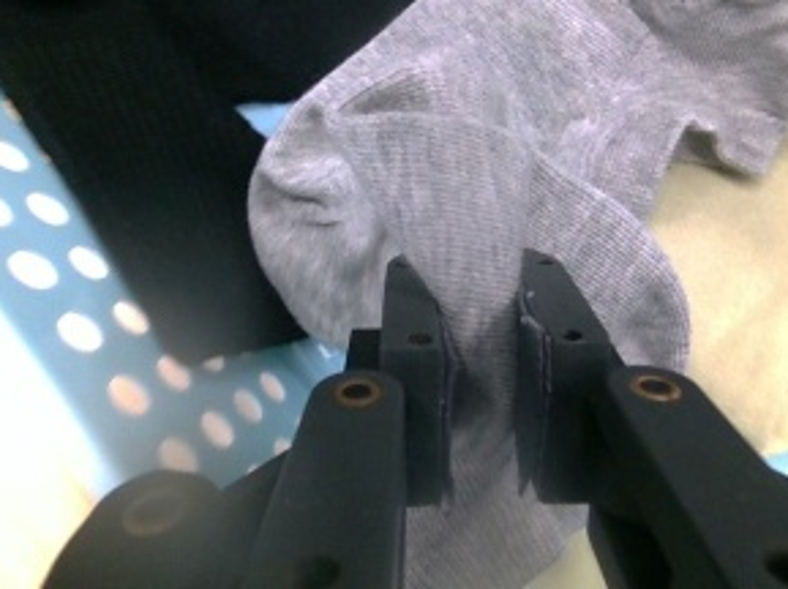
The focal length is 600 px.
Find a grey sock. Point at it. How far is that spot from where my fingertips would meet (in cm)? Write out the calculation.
Where the fingertips would meet: at (463, 295), depth ≈ 11.2 cm
Grey sock: at (598, 53), depth ≈ 14.1 cm
Forward = object depth − fingertip depth = 14.1 − 11.2 = 2.9 cm
Right of the fingertips ≈ 3.5 cm
Down from the fingertips ≈ -5.6 cm
Straight-line distance = √(forward² + right² + down²) = √(2.9² + 3.5² + (-5.6)²) = 7.2 cm
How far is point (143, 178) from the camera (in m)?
0.146
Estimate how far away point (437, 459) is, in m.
0.078
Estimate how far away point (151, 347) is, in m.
0.123
